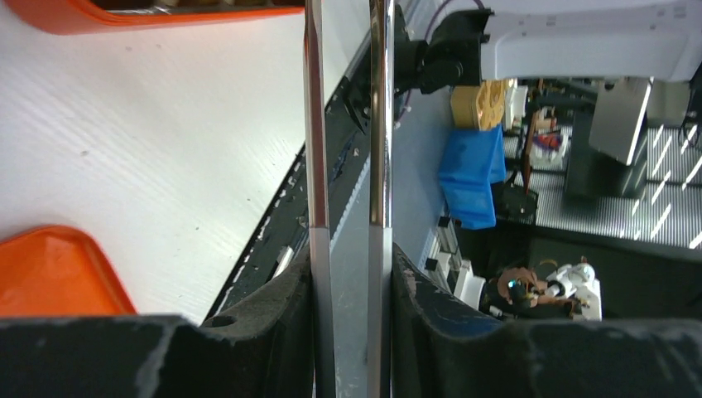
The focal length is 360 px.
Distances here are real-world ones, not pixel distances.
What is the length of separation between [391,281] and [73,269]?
20.2 cm

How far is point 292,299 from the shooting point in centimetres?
8.5

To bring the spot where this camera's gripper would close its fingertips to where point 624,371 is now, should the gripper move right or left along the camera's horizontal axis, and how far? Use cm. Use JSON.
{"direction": "right", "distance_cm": 2.5}

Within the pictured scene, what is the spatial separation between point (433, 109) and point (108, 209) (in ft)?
2.03

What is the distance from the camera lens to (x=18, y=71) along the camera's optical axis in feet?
0.59

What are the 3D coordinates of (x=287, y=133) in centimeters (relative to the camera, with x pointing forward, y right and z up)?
(36.1, -7.0, 6.7)

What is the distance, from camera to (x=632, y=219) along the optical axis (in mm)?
3649

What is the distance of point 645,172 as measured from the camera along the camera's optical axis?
3.67m

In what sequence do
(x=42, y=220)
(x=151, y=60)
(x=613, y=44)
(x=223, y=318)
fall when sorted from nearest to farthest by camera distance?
(x=223, y=318)
(x=42, y=220)
(x=151, y=60)
(x=613, y=44)

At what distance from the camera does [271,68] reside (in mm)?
329

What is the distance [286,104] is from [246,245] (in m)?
0.14

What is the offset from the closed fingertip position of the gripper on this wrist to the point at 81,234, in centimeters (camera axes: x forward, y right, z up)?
(5.6, -15.7, -0.1)

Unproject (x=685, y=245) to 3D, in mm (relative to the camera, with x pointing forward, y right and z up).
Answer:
(3373, 3123, -433)

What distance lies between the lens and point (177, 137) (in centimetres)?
25.8

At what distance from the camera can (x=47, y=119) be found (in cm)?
19.1

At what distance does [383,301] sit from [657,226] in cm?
455.7

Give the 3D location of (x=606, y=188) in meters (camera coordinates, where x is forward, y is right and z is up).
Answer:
(3.804, 2.676, 0.124)

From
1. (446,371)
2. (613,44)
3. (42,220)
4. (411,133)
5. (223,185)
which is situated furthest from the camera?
(411,133)

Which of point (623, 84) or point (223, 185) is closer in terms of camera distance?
point (223, 185)

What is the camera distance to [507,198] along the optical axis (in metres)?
4.21

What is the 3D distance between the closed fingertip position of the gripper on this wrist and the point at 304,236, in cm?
25.7

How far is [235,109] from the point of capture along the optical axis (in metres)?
0.30

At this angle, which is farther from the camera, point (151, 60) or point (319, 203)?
point (151, 60)

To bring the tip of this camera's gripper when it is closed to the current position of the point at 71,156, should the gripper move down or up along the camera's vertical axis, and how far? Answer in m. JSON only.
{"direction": "up", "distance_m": 0.044}

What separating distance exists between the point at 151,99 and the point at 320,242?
0.652 ft

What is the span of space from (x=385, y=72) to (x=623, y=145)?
110.1 cm

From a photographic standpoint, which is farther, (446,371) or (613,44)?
(613,44)
